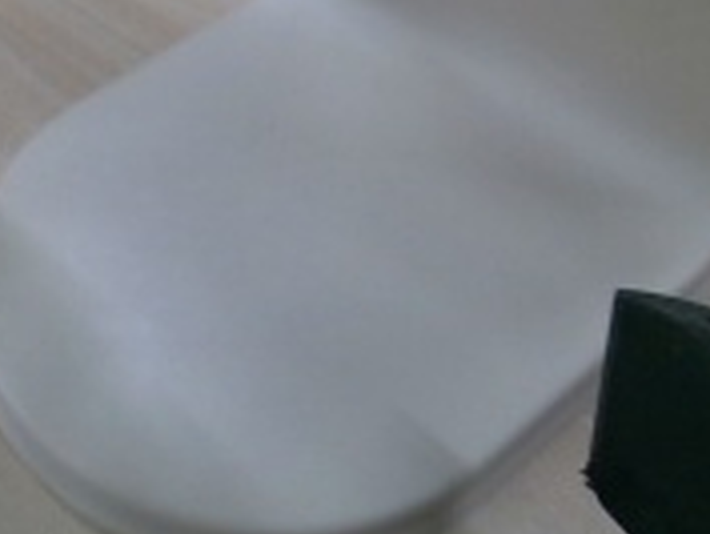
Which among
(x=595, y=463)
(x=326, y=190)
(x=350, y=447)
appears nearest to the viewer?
(x=595, y=463)

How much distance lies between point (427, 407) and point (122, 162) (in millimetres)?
73

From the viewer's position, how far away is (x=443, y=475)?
13.5 cm

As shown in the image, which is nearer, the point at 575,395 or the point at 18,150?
the point at 575,395

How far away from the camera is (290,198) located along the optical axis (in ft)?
0.527

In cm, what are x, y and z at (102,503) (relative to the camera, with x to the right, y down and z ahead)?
(-3.8, 3.6, 12.7)

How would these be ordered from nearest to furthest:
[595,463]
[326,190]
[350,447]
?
[595,463], [350,447], [326,190]

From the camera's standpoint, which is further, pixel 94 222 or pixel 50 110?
pixel 50 110

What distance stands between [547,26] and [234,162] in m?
0.060

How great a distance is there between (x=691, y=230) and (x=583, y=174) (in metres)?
0.020

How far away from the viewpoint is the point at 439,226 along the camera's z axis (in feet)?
0.524

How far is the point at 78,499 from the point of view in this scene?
12.8cm

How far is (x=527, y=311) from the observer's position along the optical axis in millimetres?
152

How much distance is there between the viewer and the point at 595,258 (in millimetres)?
159

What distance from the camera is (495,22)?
0.558ft

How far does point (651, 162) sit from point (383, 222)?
47mm

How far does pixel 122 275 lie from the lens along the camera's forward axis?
14.8cm

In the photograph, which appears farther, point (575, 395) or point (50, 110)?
point (50, 110)

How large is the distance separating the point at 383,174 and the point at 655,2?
0.051m

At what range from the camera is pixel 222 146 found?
0.167 m

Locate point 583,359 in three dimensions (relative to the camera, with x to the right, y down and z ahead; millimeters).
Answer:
(35, 15, 148)

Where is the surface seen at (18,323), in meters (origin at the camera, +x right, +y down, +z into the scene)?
(-0.057, 0.010, 0.140)

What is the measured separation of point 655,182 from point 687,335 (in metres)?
0.080
